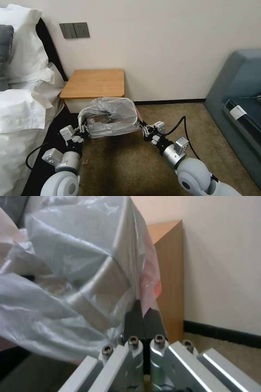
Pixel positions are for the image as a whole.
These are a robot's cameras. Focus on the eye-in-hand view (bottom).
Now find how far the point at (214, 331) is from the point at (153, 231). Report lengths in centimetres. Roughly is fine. 48 cm.
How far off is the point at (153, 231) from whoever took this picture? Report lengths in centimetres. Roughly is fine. 48 cm.
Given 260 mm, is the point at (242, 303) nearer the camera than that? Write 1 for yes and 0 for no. 0
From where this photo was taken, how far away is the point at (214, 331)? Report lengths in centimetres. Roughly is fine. 64 cm.
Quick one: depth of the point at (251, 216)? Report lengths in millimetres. 432 mm.
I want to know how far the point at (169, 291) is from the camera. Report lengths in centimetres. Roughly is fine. 47 cm.
